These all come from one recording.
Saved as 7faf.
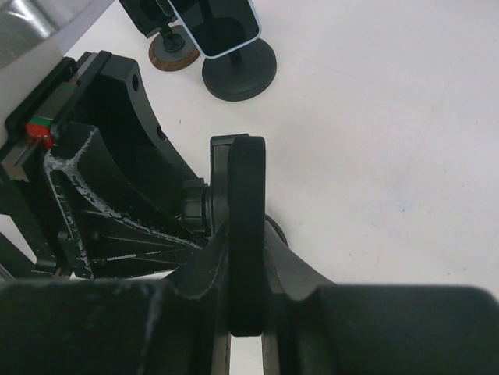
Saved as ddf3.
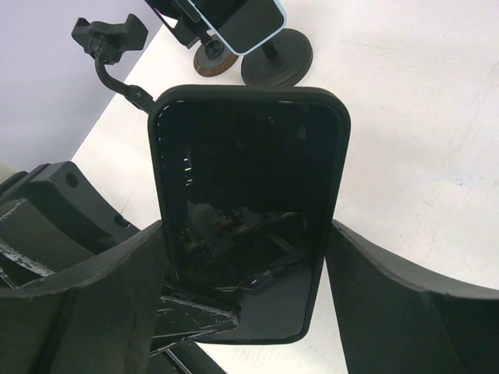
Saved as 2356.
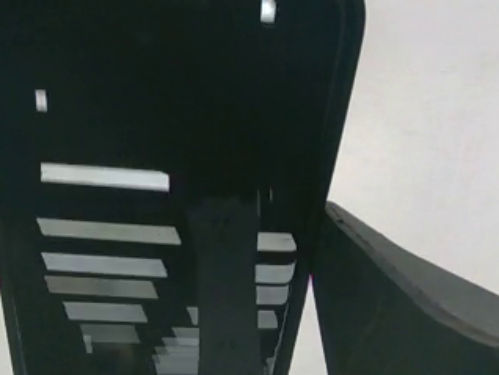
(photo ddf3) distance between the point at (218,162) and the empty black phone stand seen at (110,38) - 9.8 inches.
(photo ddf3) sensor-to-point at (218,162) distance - 4.6 inches.
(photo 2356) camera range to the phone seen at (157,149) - 5.1 inches.
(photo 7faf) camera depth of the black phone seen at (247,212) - 4.3 inches.
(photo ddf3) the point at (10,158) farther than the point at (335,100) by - 19.0 inches.
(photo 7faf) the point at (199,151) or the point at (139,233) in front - The point at (139,233).
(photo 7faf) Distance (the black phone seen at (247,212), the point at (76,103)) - 3.3 inches.
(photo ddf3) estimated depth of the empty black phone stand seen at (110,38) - 11.3 inches.
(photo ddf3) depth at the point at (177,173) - 4.7 inches.
